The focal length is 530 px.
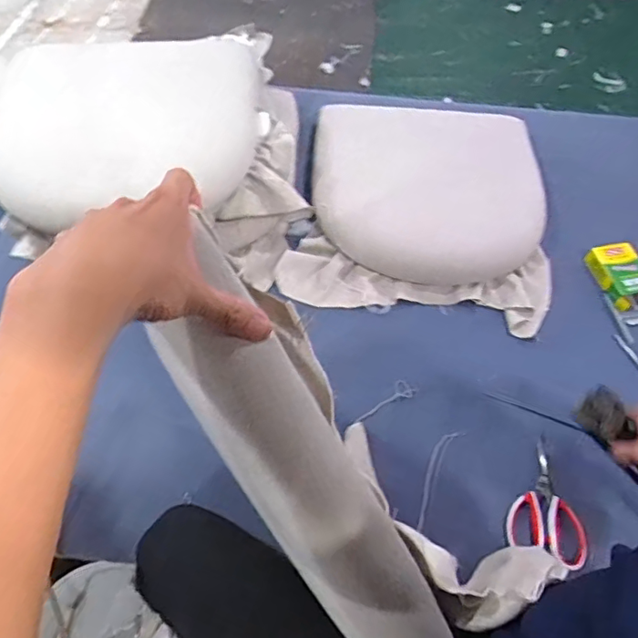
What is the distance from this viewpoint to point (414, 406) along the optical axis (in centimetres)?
84.2

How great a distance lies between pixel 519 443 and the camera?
0.817 m

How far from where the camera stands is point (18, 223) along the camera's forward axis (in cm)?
90.3

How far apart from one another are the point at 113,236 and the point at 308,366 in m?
0.177

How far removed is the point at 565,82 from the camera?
237.6 centimetres

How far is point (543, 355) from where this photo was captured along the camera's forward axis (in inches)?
34.78

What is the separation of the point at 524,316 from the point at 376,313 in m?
0.253

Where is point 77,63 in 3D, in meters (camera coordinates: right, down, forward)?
(-0.434, -0.460, 0.950)

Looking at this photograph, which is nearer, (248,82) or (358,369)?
(358,369)

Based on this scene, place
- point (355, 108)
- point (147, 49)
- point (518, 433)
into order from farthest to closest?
1. point (355, 108)
2. point (147, 49)
3. point (518, 433)

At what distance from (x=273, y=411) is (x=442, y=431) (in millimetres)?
543

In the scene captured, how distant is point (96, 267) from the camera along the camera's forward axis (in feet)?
0.755

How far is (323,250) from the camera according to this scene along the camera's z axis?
3.237 ft

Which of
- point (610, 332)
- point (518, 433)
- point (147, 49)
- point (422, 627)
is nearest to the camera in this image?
point (422, 627)

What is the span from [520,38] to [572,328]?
214.0 cm

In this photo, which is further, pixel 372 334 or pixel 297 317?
pixel 372 334

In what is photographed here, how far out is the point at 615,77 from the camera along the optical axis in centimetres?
229.4

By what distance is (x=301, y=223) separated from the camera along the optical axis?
1018 mm

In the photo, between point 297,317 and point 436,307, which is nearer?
point 297,317

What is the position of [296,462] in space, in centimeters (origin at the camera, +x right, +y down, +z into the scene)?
(-1.4, 9.2, 34.2)

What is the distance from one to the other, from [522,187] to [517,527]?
0.660 meters

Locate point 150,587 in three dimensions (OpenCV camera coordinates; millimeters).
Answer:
(-197, 314, 624)

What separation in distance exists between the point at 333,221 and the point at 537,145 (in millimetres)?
487
